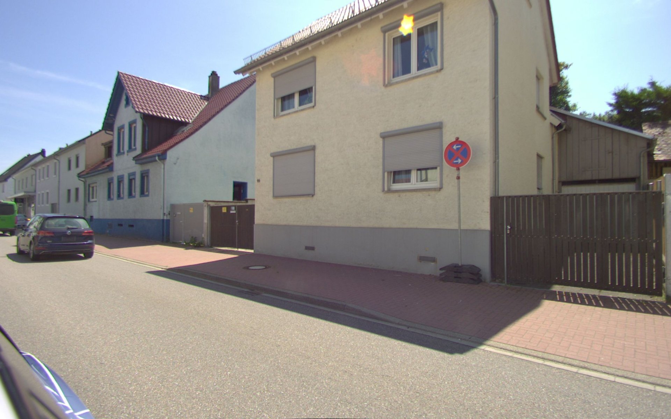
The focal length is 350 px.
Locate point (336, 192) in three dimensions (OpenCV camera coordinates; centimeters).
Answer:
(18, -46, 1017)

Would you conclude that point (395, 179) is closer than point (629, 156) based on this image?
Yes

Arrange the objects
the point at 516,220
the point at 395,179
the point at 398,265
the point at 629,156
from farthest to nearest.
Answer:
the point at 629,156, the point at 395,179, the point at 398,265, the point at 516,220

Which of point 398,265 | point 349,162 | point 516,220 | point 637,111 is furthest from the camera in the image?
point 637,111

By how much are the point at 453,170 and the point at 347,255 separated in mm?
3663

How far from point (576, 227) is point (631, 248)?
83 cm

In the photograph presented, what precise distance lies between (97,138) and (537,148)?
100 feet

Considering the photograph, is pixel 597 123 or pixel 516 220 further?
pixel 597 123

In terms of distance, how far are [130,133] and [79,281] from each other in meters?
15.7

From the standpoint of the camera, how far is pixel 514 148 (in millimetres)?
8740

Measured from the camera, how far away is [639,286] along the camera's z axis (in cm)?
579

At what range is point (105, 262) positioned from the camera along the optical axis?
11.9m

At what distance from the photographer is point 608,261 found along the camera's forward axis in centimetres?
606

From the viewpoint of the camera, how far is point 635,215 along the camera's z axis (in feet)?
19.2

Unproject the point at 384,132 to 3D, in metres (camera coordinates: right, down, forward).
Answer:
(1.39, -1.90, 8.99)

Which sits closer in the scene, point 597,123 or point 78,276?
point 78,276

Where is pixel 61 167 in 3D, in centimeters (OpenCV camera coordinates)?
(-2469, -362, 3204)

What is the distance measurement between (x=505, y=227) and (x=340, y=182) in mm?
4546

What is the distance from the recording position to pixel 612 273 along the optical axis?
6017 mm

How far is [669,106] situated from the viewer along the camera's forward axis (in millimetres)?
16890

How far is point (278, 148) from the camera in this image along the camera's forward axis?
39.1ft

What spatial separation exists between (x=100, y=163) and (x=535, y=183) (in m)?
29.6

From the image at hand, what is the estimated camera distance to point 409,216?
8.58m
